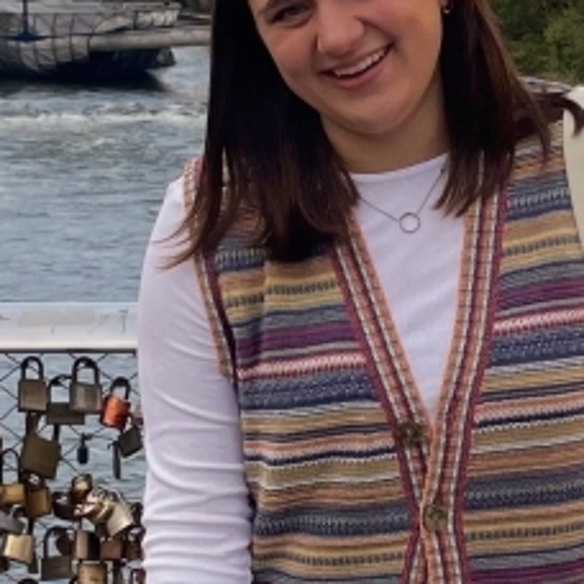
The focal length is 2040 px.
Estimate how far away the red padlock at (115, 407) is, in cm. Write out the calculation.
Endpoints: (123, 377), (111, 429)
Physical span ≈ 6.4 cm
Apparent span = √((123 - 111)² + (429 - 377)²) = 53 px
Distance from the camera = focal length × physical span / apparent span = 2040 × 6.4 / 53 = 246.3 cm
